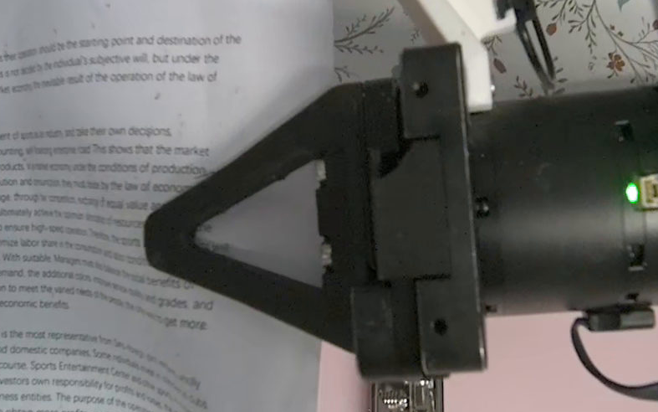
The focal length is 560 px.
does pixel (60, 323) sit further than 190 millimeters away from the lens Yes
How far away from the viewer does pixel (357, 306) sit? 122 millimeters
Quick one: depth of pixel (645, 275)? 126 millimeters
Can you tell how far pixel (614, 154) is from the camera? 125 millimeters
